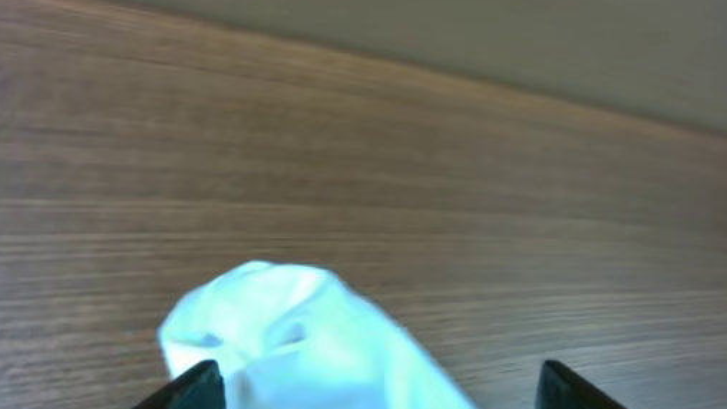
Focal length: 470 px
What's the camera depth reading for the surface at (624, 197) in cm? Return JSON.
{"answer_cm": 28.5}
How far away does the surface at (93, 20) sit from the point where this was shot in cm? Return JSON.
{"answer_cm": 20.3}
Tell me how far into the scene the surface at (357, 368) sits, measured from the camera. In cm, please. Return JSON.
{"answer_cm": 15.9}
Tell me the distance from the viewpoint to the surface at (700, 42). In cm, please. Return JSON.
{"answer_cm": 28.2}
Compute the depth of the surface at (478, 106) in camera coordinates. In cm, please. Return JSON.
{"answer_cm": 27.3}
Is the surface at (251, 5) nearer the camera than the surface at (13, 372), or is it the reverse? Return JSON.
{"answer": "surface at (13, 372)"}
